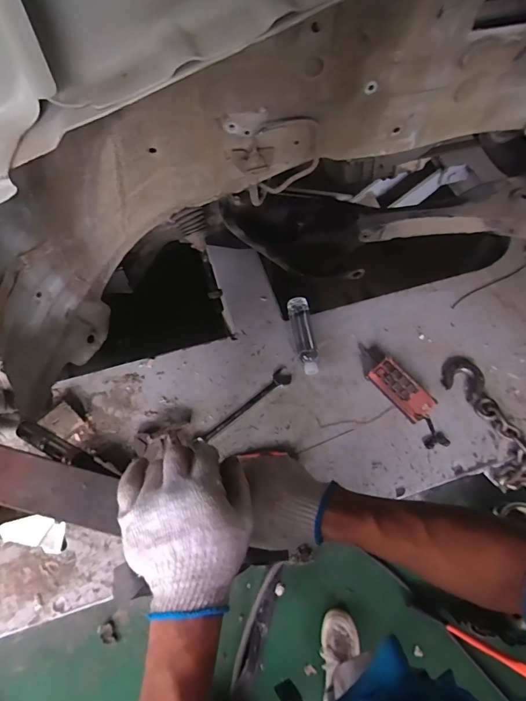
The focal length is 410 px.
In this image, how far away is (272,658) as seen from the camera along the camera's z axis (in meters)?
1.251

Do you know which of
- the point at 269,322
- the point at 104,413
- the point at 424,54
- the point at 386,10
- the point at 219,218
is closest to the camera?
the point at 386,10

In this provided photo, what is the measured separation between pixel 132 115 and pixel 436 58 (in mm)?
373

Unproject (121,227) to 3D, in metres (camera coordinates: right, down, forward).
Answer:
(-0.211, -0.184, 0.618)

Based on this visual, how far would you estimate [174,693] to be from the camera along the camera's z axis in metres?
0.295

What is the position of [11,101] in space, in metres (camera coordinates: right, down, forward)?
(-0.084, -0.084, 0.139)

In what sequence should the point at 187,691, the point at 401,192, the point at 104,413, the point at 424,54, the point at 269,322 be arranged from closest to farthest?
the point at 187,691, the point at 424,54, the point at 104,413, the point at 269,322, the point at 401,192

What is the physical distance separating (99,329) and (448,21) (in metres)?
0.625

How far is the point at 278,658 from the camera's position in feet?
4.107

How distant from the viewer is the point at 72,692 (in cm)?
121.5

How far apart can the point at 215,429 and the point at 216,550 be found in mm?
660

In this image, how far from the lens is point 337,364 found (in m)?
1.073

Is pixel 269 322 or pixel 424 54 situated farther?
pixel 269 322

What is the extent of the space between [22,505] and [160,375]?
679 mm

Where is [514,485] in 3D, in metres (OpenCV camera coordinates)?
(0.631, 0.338, 1.040)

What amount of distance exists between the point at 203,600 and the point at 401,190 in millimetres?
1632

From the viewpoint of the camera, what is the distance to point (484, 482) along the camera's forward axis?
1386mm

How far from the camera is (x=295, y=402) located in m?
1.024

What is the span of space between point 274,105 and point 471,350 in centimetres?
86.3

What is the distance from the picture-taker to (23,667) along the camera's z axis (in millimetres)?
1220

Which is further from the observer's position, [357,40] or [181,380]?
[181,380]

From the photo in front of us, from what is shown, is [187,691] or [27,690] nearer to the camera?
[187,691]

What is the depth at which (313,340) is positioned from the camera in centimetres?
107.5
